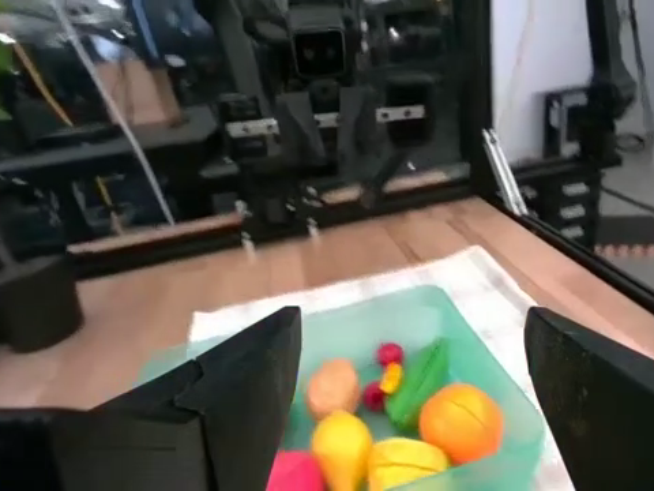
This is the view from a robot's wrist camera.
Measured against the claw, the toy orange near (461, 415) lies right.
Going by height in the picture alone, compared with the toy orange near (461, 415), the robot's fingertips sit higher.
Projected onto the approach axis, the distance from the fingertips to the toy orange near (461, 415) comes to 5 inches.
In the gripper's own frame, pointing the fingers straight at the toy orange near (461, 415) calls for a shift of 2 inches right and 6 inches down.
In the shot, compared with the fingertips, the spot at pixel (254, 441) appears lower.
